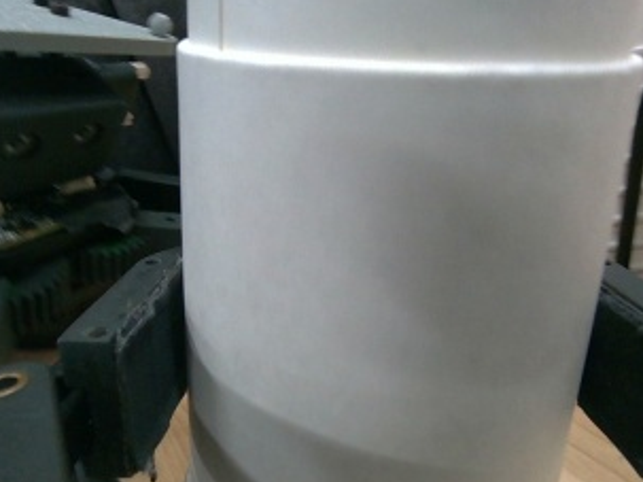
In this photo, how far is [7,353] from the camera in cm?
10.4

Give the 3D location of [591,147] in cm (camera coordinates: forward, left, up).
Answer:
(5.1, -3.0, 1.0)

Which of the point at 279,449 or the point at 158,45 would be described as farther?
the point at 158,45

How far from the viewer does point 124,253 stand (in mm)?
135

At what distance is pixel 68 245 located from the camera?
12.5cm

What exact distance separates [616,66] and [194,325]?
0.064 m

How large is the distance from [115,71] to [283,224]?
0.327 ft

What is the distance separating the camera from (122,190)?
0.143m

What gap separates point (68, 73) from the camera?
0.116 meters

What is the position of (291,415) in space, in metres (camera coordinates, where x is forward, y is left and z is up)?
(0.061, 0.004, -0.023)

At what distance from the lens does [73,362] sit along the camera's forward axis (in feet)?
0.202

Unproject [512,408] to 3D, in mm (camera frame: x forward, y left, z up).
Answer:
(60, -25, -22)

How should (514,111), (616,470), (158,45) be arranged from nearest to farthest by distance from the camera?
1. (514,111)
2. (158,45)
3. (616,470)

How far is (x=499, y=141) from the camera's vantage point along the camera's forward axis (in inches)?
1.86

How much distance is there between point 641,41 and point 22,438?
0.224 metres

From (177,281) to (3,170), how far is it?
6.3 centimetres

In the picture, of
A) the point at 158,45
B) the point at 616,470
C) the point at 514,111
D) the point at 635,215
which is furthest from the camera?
the point at 635,215

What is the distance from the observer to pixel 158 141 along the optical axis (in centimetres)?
115.8

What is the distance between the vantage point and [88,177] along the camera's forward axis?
13.4cm

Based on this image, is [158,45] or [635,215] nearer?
[158,45]

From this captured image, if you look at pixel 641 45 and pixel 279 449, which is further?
pixel 641 45

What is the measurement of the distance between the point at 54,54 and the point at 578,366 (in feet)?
0.434
